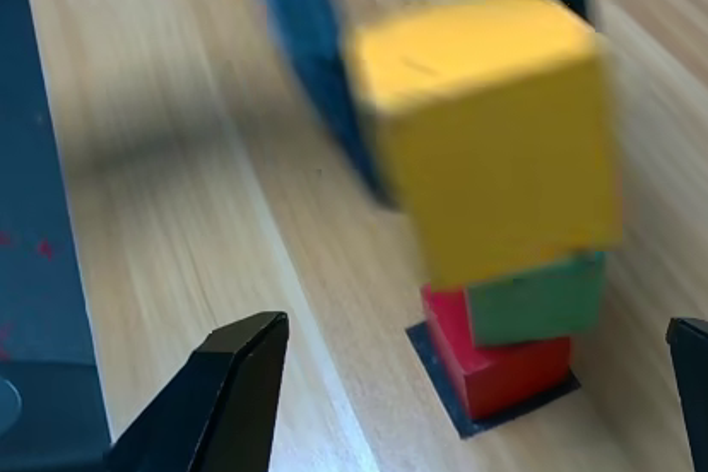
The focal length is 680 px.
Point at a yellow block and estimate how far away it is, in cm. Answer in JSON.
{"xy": [483, 93], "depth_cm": 11.2}
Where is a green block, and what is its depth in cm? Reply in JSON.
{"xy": [551, 301], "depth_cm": 20.6}
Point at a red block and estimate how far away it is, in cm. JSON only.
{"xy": [496, 378], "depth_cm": 23.2}
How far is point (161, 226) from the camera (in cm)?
32.1
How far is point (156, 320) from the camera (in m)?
0.29
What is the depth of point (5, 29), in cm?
172.2
